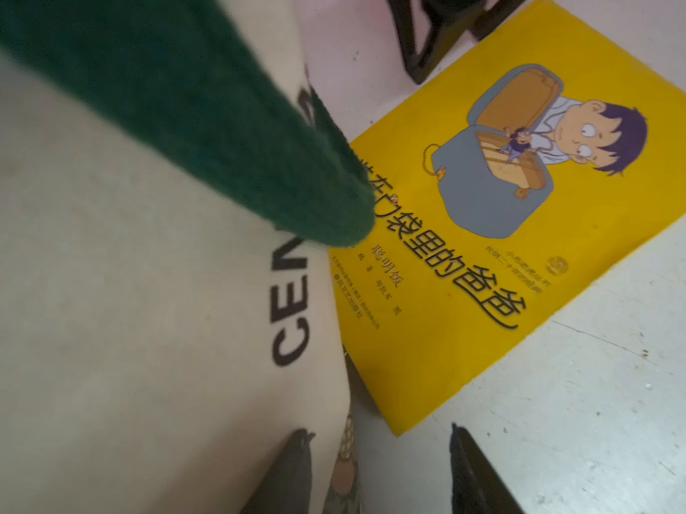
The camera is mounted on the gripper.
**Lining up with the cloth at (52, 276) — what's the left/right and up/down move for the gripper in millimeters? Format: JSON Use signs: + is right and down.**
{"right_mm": -49, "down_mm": -63}

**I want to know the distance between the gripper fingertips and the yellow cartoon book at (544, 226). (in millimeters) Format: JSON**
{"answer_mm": 140}

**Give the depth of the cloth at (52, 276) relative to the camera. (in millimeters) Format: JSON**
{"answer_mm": 51}

